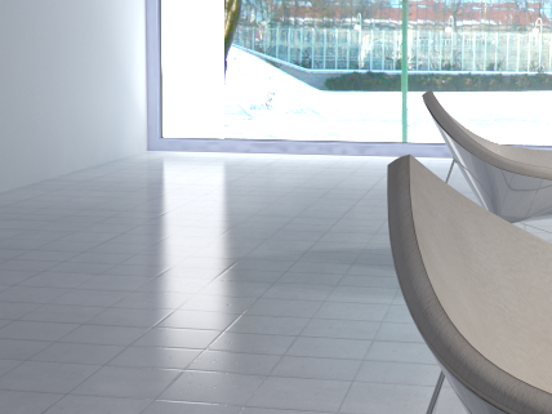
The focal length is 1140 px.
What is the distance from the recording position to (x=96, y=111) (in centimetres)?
905

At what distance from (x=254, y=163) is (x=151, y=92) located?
152 centimetres

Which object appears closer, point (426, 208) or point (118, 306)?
point (426, 208)

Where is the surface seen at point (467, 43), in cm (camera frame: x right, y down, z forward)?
(188, -160, 1126)

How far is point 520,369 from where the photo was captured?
199 centimetres

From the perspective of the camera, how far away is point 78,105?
8675mm

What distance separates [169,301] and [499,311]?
2.39 m

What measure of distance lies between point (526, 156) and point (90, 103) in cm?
452

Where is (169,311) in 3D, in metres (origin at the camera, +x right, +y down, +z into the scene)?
(-0.38, 0.38, 4.11)

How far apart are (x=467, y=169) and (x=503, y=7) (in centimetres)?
680

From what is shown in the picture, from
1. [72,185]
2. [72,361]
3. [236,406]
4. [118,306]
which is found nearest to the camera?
[236,406]

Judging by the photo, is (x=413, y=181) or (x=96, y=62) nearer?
(x=413, y=181)

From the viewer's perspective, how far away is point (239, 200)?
7062mm

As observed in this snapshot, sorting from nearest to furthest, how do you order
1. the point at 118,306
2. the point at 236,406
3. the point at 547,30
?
the point at 236,406, the point at 118,306, the point at 547,30

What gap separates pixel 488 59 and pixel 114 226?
20.2 ft

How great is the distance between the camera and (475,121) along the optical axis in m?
11.4

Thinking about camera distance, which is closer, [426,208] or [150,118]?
[426,208]

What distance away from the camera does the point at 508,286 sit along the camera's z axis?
82.2 inches

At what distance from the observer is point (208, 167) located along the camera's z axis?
29.5ft

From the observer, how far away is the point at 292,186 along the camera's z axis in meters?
7.79

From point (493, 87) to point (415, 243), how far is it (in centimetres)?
970

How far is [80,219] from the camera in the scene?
625 cm

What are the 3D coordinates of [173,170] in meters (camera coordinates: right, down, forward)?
(-0.78, -0.27, 8.70)
